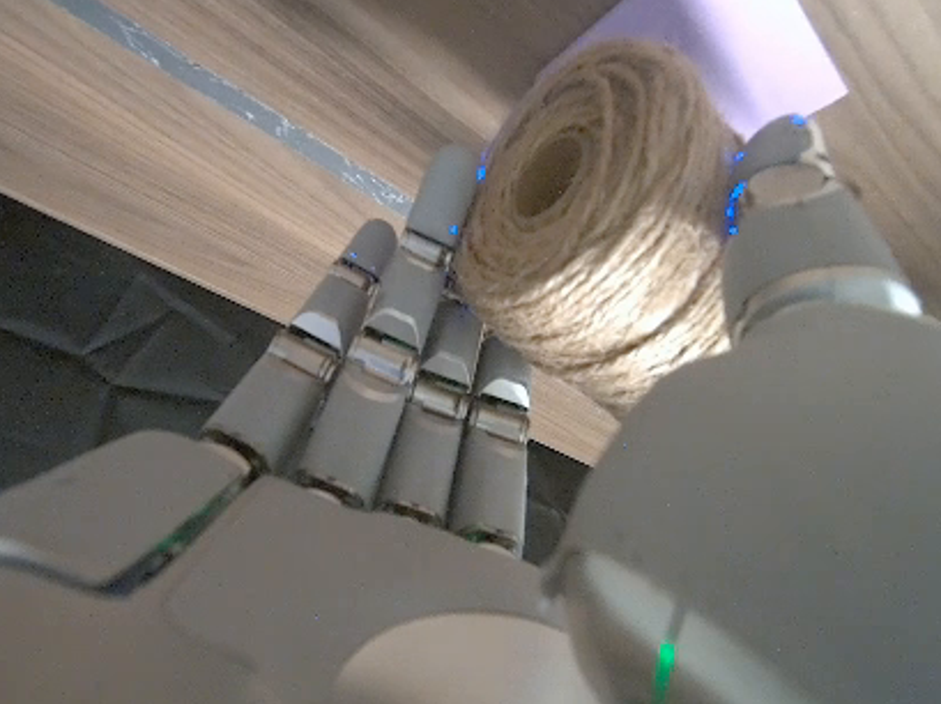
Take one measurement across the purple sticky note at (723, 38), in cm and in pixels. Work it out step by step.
Actual size: about 7.9 cm
Edges: (619, 3), (837, 77)
Size in pixels = sqrt((837 - 619)^2 + (77 - 3)^2) = 230 px
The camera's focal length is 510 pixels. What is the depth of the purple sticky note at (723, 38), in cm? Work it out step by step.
Distance from the camera = focal length * actual size / size in pixels = 510 * 7.9 / 230 = 17.5 cm
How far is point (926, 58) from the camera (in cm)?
16.3
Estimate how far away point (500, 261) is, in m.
0.113
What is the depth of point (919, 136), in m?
0.186
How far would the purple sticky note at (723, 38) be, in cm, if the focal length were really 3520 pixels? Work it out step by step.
Distance from the camera = focal length * actual size / size in pixels = 3520 * 7.9 / 230 = 120.9 cm
